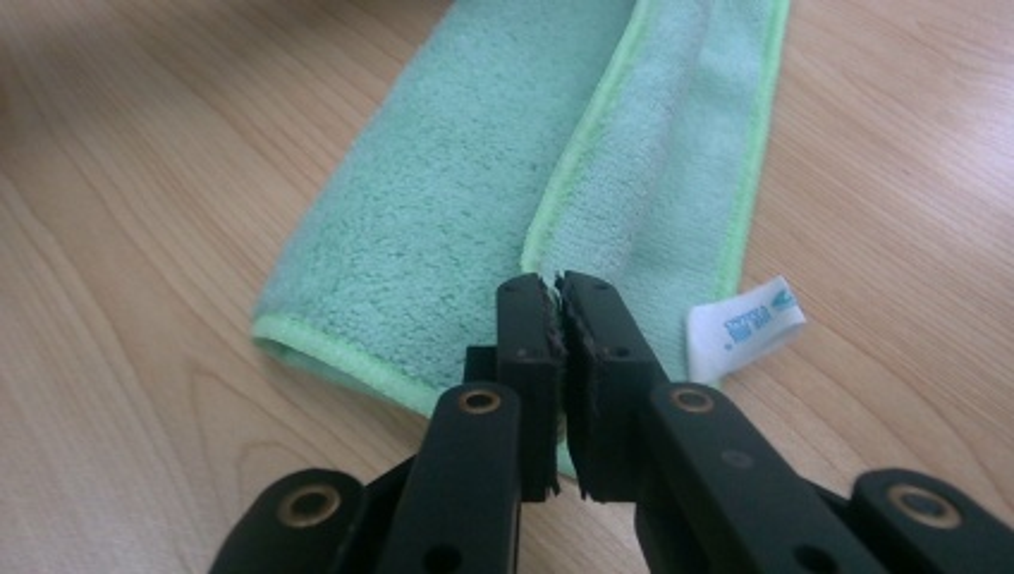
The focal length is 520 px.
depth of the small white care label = 14 cm
